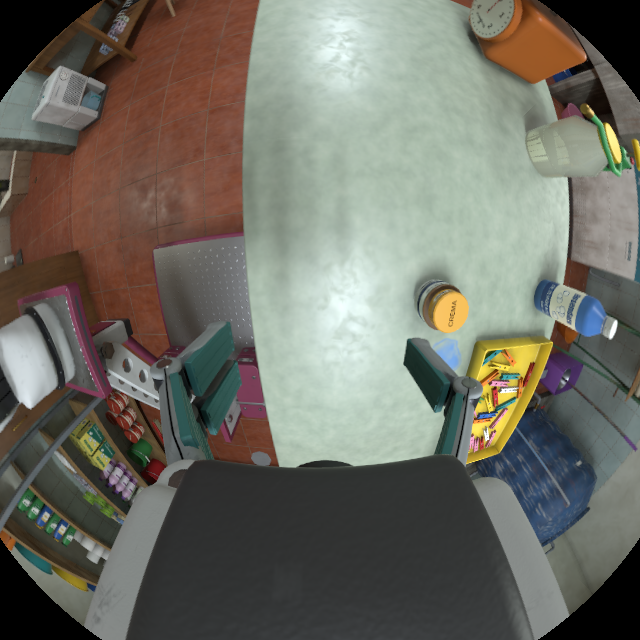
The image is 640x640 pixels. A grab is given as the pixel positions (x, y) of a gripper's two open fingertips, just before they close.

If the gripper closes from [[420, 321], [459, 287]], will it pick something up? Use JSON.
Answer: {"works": true}

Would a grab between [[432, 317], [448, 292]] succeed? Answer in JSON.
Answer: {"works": false, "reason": "too_narrow"}

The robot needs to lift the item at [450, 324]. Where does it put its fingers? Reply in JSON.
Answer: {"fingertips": [[424, 329], [455, 280]]}

